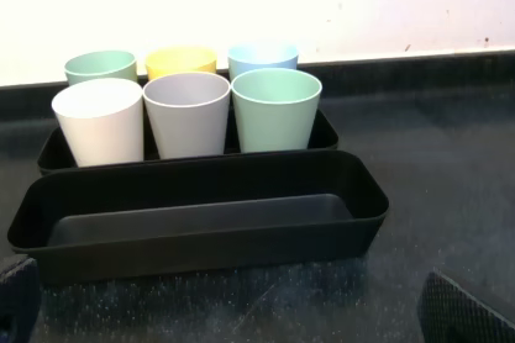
Input: If you traced a finger across the picture starting from its left side, would it hit the white cup at pixel (92, 119) after the yellow cup at pixel (188, 56)?
[A] no [B] yes
Output: A
Input: If the arm slides the yellow cup at pixel (188, 56) to the right in the image, does that move it toward or away from the white cup at pixel (92, 119)?
[A] away from [B] toward
Output: A
